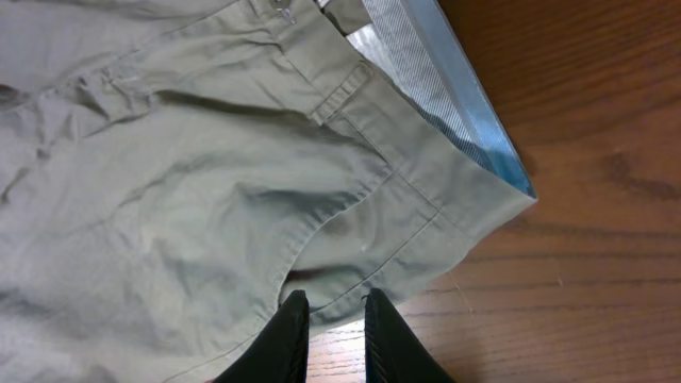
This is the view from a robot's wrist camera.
What's the camera depth reading for point x=497, y=362? Reply in plain English.
=> 23.6 cm.
depth of point x=299, y=186
Reply in plain English.
=> About 24.0 cm.
Estimate how far from the lens point x=242, y=140 is. Reply in plain English.
=> The depth is 24.3 cm.
Which one is deeper in the image, point x=22, y=80 or point x=291, y=56? Reply in plain English.
=> point x=22, y=80
Determine whether point x=287, y=203 is located at a distance greater than 30 cm from the camera. (yes/no)
=> no
What's the camera's distance to point x=647, y=175? Reply in plain English.
=> Estimated at 20.5 cm.
What's the distance between point x=647, y=175 and point x=22, y=80? Reply in plain English.
=> Roughly 45.7 cm in a straight line.
